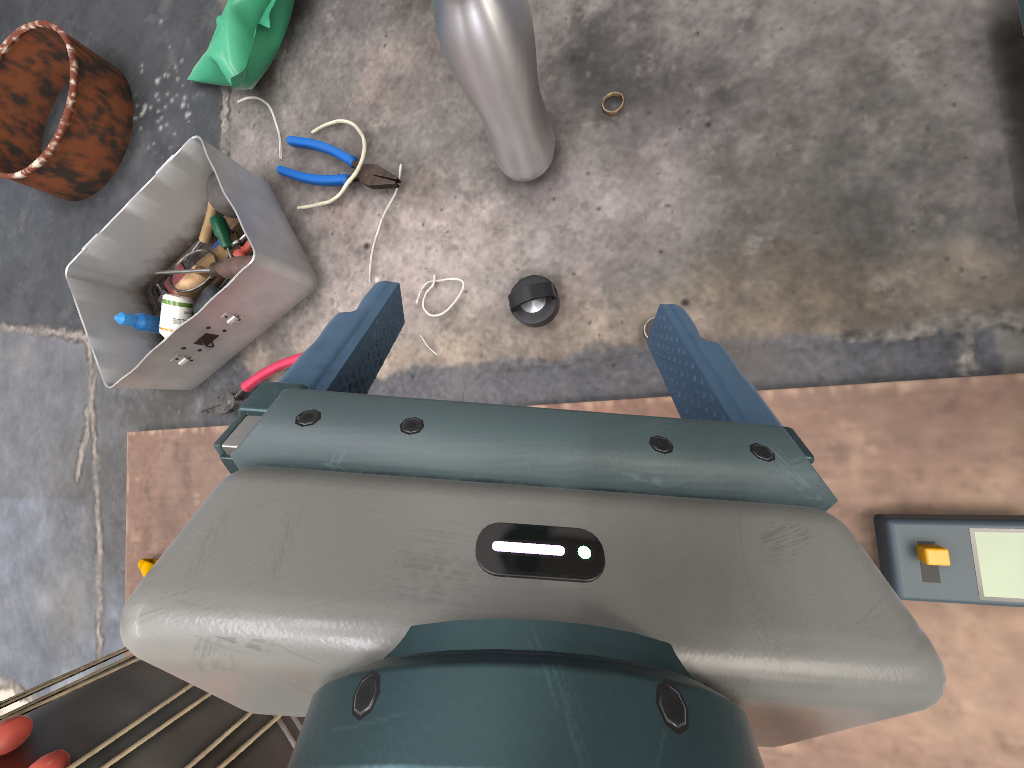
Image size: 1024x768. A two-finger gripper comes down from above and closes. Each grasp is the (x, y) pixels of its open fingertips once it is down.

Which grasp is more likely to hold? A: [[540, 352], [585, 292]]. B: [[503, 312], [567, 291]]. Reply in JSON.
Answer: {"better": "B", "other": "misses"}

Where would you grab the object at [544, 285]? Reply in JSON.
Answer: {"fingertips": [[516, 328], [555, 279]]}

